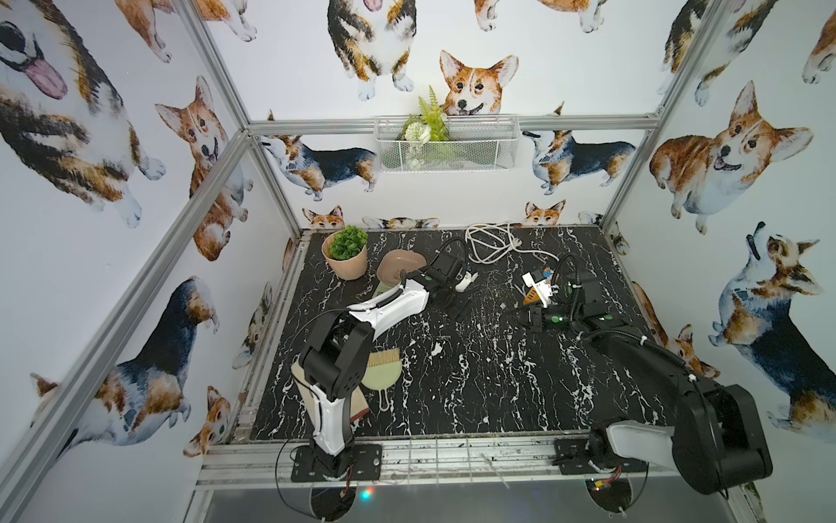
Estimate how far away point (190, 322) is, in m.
0.718
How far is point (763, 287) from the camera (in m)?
0.683
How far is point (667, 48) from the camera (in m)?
0.826
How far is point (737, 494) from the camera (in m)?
0.716
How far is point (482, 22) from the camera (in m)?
0.776
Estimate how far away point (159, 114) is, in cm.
65.3
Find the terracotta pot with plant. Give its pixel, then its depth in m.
(345, 250), 1.021 m
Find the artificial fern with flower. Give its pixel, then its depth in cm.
(426, 129), 82.9 cm
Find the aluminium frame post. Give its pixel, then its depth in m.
(708, 11), 0.760 m
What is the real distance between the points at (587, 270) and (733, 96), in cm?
57.7
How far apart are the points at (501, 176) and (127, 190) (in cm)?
95.6
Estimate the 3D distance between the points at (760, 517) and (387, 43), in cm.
134.4
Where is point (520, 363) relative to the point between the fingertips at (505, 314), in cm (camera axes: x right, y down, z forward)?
5.9, 15.1, 8.7
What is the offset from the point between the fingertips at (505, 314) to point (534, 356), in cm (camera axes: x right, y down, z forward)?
10.4, 13.7, 10.4
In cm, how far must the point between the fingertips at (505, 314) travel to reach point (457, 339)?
20.2
